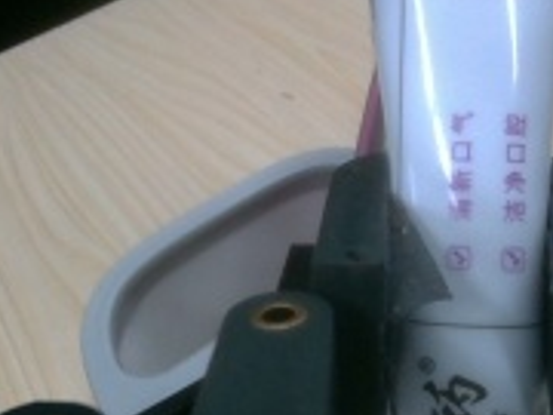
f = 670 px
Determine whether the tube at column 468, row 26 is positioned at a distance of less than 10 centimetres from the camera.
yes

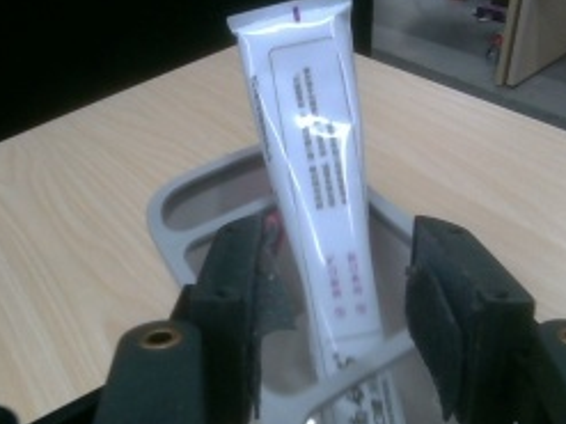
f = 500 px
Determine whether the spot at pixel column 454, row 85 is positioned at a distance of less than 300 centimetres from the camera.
yes

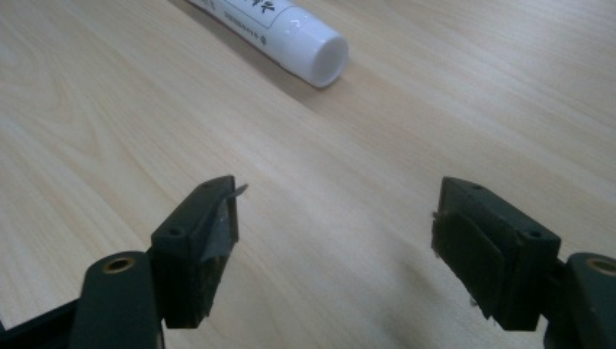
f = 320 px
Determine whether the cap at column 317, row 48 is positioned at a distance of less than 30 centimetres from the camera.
yes

